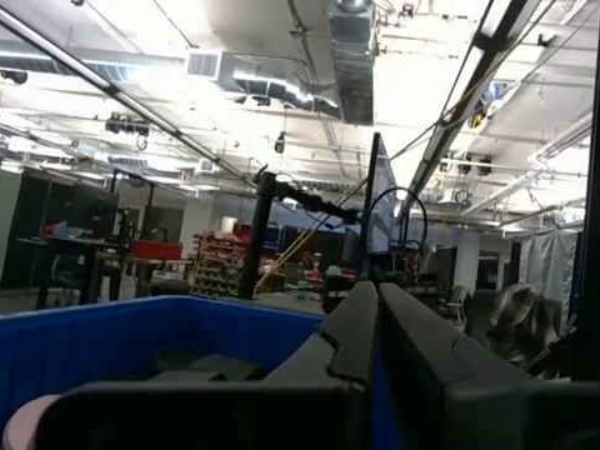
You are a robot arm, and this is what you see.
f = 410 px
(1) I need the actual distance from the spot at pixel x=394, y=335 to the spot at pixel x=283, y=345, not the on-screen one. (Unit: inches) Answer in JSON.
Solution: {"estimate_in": 23.2}
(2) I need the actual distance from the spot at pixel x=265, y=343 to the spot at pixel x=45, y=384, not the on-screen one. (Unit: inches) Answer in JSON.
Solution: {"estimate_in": 11.7}
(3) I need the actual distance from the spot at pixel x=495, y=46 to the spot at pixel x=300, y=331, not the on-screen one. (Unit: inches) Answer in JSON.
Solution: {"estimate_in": 94.2}
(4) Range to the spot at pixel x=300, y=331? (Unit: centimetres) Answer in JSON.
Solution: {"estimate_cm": 64.0}
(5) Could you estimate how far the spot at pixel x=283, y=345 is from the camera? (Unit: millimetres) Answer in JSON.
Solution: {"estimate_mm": 647}
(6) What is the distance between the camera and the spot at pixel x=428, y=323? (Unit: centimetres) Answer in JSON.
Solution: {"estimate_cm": 7.7}
